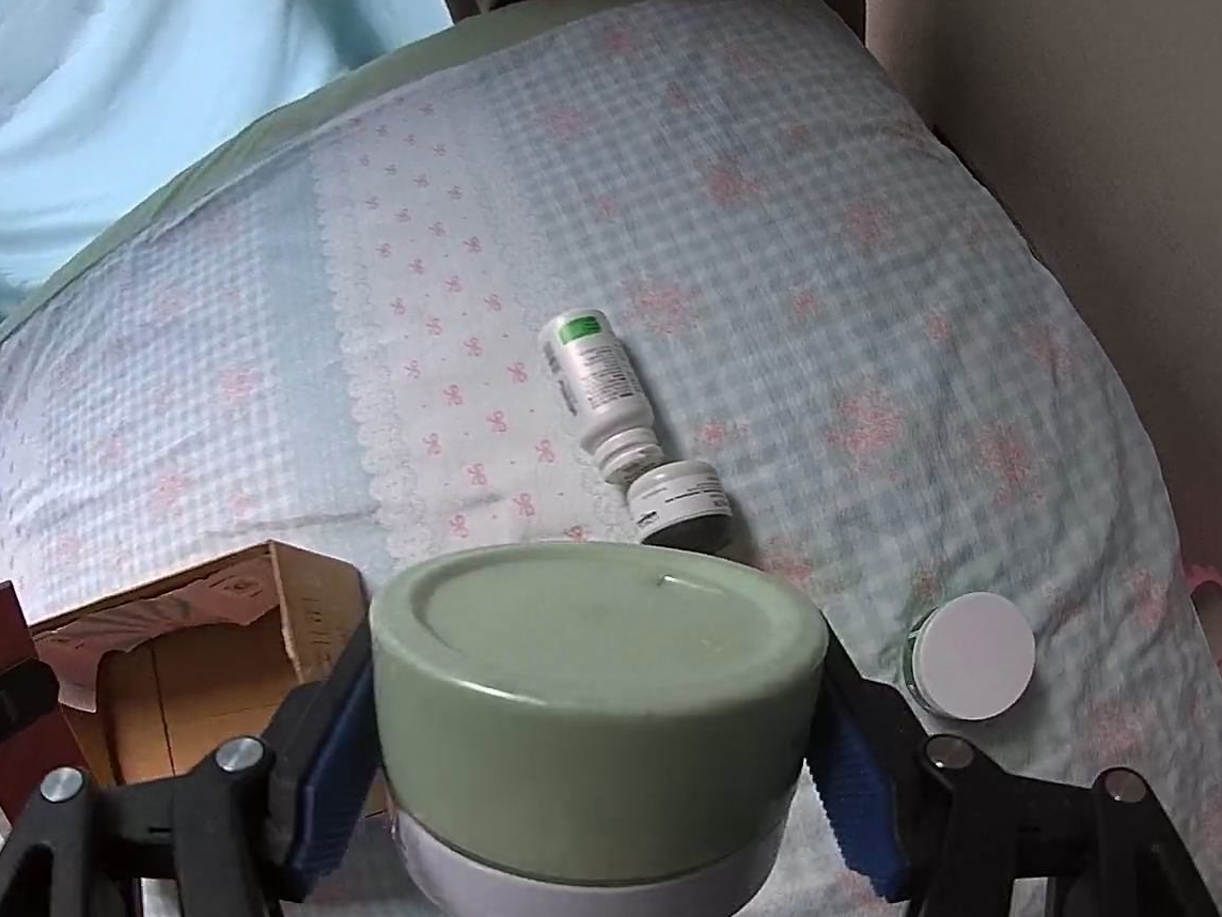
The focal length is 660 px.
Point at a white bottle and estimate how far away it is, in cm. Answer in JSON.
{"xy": [601, 391], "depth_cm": 38.0}
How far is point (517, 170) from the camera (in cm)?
49.7
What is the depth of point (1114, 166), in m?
0.38
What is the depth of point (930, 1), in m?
0.51
